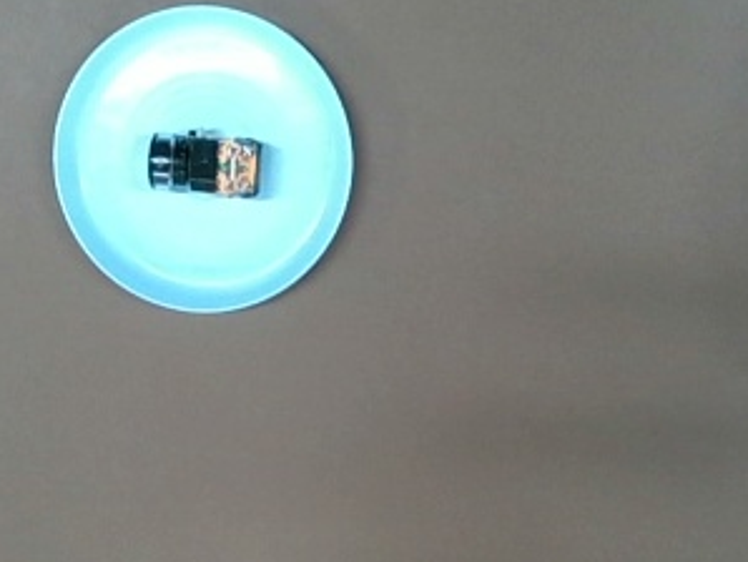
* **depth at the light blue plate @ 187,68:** 23.6 inches
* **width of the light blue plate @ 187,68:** 7.3 inches
